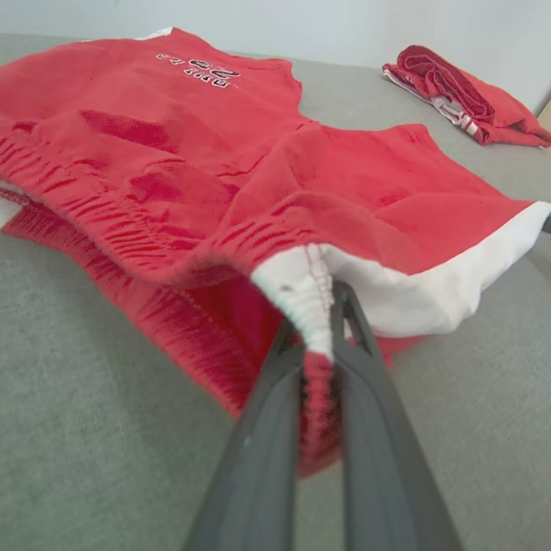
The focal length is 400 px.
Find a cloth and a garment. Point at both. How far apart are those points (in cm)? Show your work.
Cloth: at (473, 104), depth ≈ 45.1 cm
Garment: at (130, 151), depth ≈ 19.2 cm
Offset in the image plane ≈ 30.9 cm
Depth offset = 45.1 - 19.2 = 25.9 cm
Straight-line distance = √(offset in the image plane² + depth offset²) = √(30.9² + 25.9²) = 40.3 cm
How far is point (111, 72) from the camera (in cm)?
25.3
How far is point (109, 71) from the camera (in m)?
0.26
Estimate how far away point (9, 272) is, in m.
0.15
